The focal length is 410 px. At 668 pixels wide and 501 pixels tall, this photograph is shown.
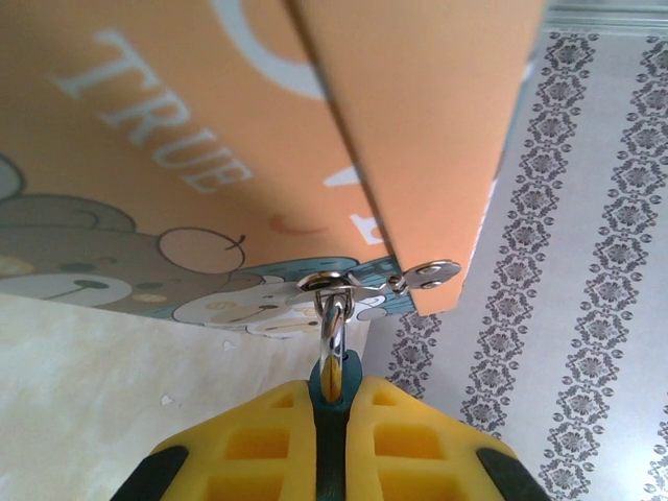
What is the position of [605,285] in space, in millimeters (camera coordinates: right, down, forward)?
(428, 48, 623)

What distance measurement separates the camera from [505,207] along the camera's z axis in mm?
675

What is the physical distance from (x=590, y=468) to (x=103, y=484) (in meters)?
0.70

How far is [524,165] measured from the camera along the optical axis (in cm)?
66.9

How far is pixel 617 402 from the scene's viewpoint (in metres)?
0.61

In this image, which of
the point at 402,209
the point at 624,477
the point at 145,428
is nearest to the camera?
the point at 402,209

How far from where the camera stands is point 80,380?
150 millimetres

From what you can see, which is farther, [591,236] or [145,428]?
[591,236]

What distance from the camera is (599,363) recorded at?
621 mm

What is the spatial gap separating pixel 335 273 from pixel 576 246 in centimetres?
67.6

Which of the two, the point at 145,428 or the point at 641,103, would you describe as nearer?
the point at 145,428

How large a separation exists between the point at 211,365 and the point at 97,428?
0.08 m

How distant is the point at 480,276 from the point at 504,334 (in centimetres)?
10.1

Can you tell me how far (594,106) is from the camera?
0.64m

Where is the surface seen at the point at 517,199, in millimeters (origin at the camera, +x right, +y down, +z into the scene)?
(311, -89, 670)

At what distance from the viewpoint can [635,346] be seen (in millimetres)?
608

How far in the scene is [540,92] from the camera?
2.188ft

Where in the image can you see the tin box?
[158, 125]
